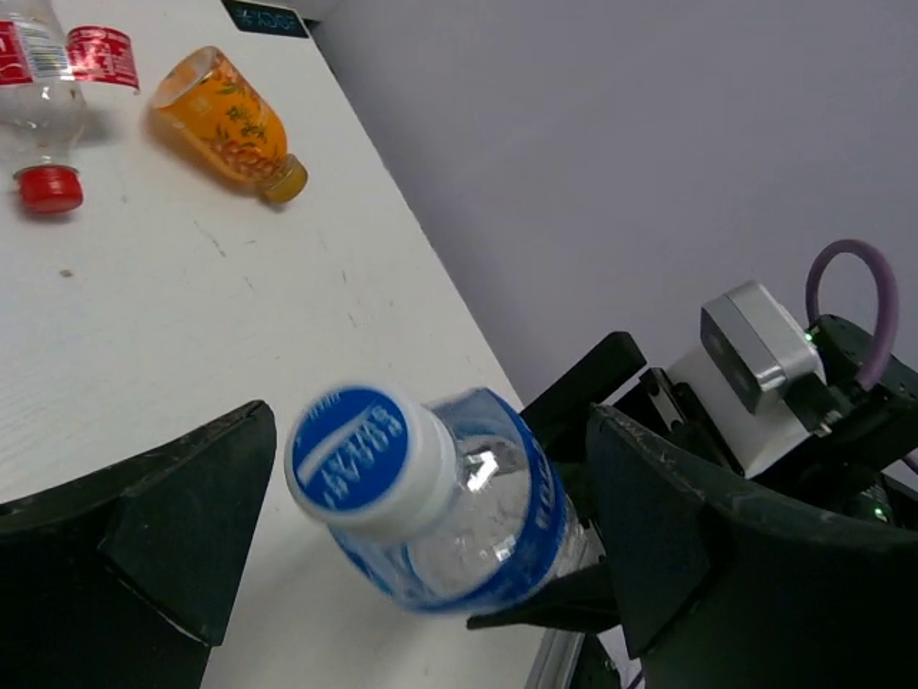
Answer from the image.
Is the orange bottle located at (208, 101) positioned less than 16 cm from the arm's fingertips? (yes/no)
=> No.
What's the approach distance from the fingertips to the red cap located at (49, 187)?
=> 18.8 cm.
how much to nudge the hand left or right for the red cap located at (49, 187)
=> Left: 22.2 cm.
